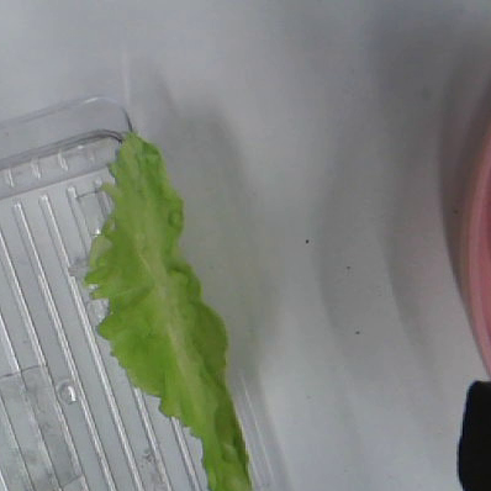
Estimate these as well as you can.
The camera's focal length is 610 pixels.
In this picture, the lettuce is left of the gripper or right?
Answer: Pretty sure it's left.
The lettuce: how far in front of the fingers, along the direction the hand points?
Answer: Approx. 0.093 m.
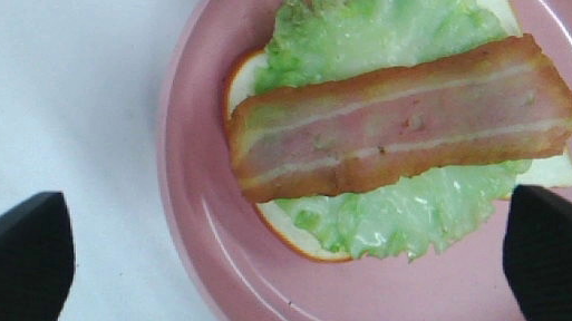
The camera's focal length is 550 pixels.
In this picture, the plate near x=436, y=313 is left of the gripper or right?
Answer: Pretty sure it's right.
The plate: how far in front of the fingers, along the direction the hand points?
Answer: Approx. 0.088 m.
